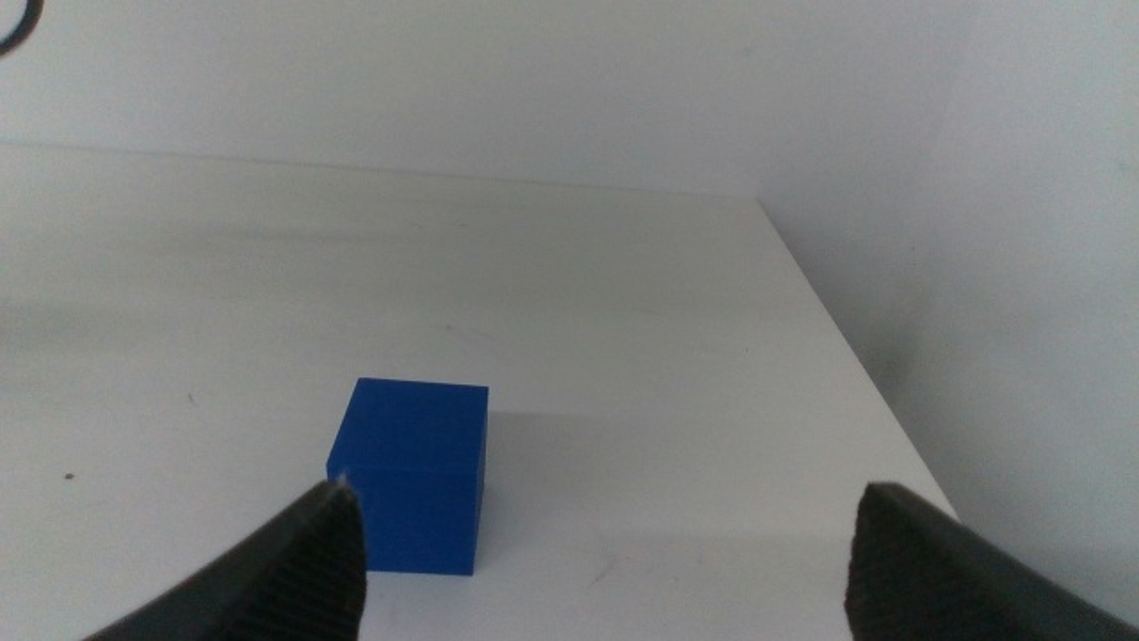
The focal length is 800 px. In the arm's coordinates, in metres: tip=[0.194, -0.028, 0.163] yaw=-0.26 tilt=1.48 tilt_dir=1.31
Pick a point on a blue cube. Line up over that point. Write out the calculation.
Blue cube: pixel (413, 472)
Where the gripper would land: below the image
Error right in the image ~ -0.052 m
Error up in the image ~ 0.126 m
Image right, in the arm's axes = (cos(yaw), sin(yaw)) = (cos(-0.26), sin(-0.26)) = (0.966, -0.257)
Image up, in the arm's axes = (-sin(yaw), cos(yaw)) = (0.257, 0.966)
Move = error right * image right + error up * image up = -0.052 * (0.966, -0.257) + 0.126 * (0.257, 0.966) = (-0.018, 0.135) m
New position = tip + move = (0.194, -0.028) + (-0.018, 0.135) = (0.176, 0.107) m
Distance to move = sqrt((-0.018)**2 + 0.135**2) = 0.136 m
Lined up to begin with (within 0.02 m)? 0.136 >= 0.02, so no
